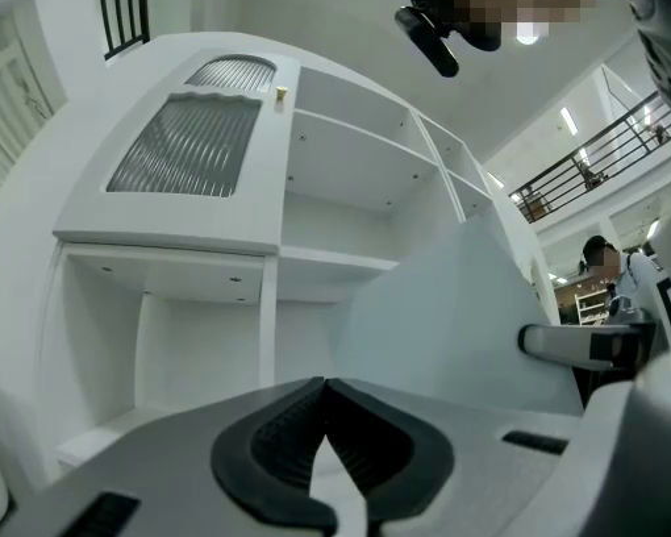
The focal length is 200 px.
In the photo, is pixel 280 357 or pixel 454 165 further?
pixel 454 165

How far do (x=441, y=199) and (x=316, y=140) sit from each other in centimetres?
33.2

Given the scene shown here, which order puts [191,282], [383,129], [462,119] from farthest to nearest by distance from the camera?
[462,119]
[383,129]
[191,282]

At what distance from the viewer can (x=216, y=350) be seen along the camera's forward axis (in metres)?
0.35

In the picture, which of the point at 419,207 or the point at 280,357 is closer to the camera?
the point at 280,357

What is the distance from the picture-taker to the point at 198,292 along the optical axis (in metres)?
0.30

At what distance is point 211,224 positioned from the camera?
189 millimetres

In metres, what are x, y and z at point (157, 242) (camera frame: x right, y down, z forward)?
(-0.191, -0.032, 0.170)

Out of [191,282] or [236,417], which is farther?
[191,282]

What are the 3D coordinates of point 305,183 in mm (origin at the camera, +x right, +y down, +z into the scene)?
(-80, -235, 526)

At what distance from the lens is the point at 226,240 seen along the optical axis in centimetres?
19.2

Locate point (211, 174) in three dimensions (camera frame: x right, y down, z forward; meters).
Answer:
(-0.154, -0.121, 0.214)

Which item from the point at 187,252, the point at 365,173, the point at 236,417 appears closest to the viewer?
the point at 236,417

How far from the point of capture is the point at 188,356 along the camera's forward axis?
323 millimetres

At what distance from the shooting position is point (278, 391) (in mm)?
83

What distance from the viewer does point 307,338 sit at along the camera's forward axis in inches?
17.60

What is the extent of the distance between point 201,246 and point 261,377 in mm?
151

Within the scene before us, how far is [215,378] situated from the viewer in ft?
1.08

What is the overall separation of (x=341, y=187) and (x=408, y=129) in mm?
336

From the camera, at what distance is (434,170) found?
1.594 feet

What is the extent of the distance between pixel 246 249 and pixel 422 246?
1.496 ft

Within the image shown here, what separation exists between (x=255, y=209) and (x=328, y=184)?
0.37 m

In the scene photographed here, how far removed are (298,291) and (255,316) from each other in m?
0.12
